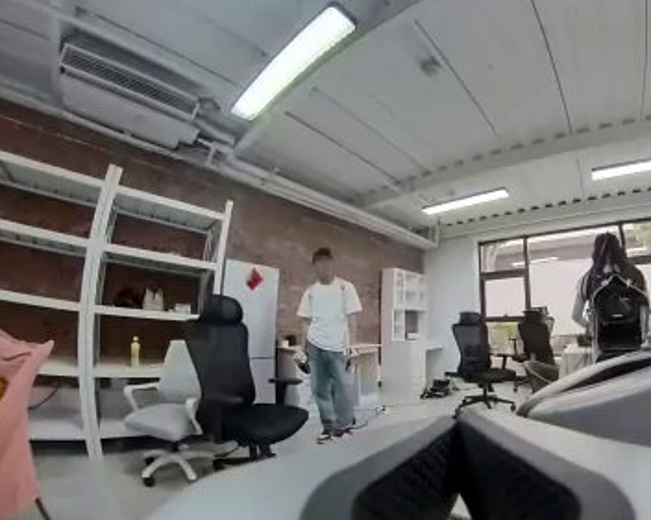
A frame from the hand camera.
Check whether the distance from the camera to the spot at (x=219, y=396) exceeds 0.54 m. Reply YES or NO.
YES

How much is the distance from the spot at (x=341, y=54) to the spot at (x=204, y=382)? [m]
About 1.97 m, straight-line.

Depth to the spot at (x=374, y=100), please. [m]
Looks like 2.06 m.

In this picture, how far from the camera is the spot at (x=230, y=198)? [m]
The spot at (x=230, y=198) sits about 2.92 m away.

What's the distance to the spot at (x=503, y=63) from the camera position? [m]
Approximately 1.37 m.

